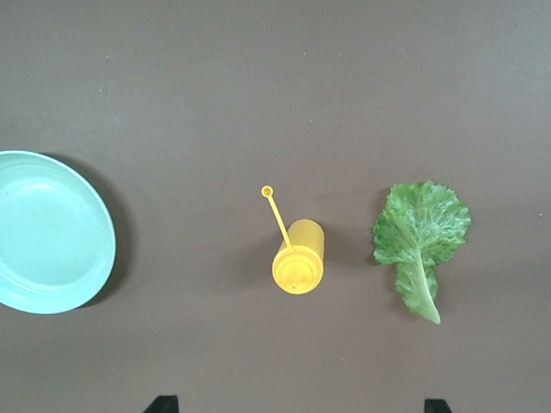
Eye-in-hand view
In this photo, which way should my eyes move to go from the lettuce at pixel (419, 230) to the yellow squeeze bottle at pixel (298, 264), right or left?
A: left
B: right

A: left

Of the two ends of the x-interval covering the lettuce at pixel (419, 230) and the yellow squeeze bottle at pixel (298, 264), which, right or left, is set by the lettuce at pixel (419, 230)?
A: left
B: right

B: right

